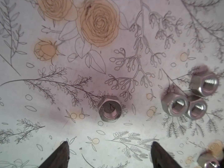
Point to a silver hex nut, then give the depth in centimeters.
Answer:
(109, 108), 10.9 centimeters

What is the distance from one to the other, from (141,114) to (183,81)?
0.061 metres

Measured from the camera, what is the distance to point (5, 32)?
93 mm

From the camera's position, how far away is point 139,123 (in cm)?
12.9

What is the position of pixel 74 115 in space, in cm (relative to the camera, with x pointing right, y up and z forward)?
(-4.2, -3.3, 11.6)

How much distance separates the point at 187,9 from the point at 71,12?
0.372ft

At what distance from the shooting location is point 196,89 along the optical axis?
11.8cm

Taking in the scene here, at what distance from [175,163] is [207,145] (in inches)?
5.22

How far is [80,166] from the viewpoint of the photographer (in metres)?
0.130

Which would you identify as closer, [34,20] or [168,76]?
[34,20]

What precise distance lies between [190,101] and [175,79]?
0.028 m

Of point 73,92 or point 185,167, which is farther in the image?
point 185,167

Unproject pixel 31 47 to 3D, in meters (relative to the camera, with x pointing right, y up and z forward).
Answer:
(-0.075, 0.031, 0.098)

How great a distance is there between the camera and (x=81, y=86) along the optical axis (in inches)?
4.36

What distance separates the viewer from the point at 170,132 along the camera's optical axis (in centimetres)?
13.7

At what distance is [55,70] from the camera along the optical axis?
10.4 cm

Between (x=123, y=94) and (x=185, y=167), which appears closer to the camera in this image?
(x=123, y=94)

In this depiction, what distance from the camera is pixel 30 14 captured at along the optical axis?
0.304 feet
